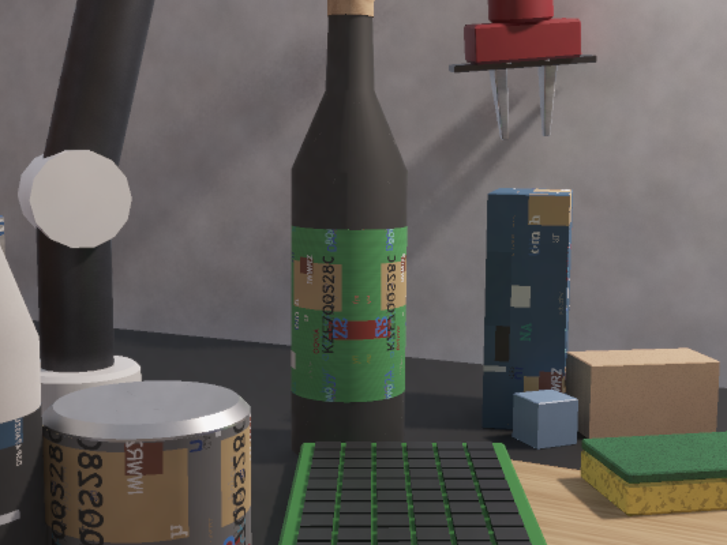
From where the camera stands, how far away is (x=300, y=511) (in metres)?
0.56

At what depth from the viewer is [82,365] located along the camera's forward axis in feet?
2.61

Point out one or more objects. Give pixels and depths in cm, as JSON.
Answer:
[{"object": "cube", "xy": [544, 418], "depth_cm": 72.1}, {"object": "box", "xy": [525, 297], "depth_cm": 75.7}, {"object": "keyboard", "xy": [411, 532], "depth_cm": 53.1}]

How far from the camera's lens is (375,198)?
675 millimetres

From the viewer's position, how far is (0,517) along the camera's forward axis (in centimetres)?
35.2

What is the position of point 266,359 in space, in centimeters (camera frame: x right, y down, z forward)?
(-9.1, 8.1, 101.8)

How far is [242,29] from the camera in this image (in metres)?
1.11

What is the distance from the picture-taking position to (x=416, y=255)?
105.0 centimetres

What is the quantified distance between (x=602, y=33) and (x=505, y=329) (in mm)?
333

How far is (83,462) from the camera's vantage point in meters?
0.37

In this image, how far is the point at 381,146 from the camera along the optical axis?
0.68m

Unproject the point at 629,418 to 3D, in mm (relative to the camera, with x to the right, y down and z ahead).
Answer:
(187, 103, 747)
